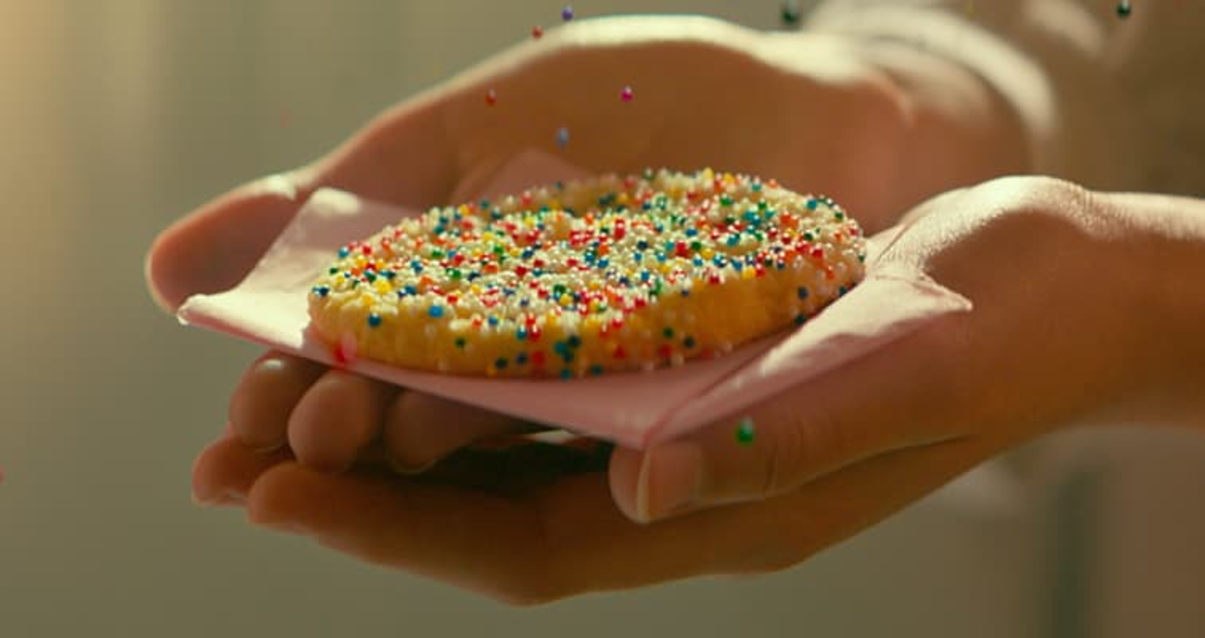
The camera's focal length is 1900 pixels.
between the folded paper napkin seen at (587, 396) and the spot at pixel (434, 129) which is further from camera spot at pixel (434, 129)
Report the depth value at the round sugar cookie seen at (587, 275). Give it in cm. 30.9
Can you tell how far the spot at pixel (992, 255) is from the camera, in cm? 31.4
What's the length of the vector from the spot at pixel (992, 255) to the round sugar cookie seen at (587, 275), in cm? 6.7
